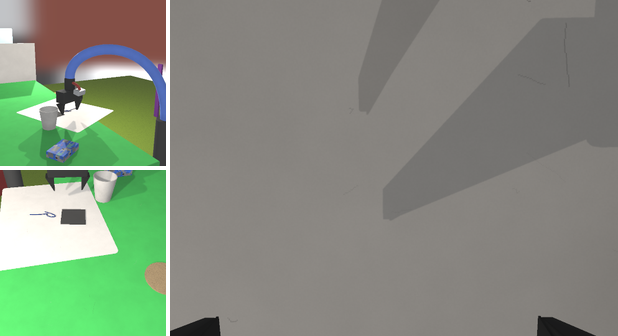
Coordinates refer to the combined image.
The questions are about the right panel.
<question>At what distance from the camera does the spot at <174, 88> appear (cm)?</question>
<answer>Looking through the camera, the spot at <174, 88> is about 14.7 centimeters away.</answer>
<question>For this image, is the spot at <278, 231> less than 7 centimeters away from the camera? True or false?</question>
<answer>False.</answer>
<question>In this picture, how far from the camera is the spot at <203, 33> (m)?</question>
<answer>From the lens, the spot at <203, 33> is about 0.144 meters away.</answer>
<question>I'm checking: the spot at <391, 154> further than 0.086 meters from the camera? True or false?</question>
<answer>True.</answer>
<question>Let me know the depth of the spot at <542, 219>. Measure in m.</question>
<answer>The depth of the spot at <542, 219> is 0.154 meters.</answer>
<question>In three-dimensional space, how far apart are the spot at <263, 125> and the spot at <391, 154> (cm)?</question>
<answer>A string stretched from the spot at <263, 125> to the spot at <391, 154> would measure 5.2 centimeters.</answer>
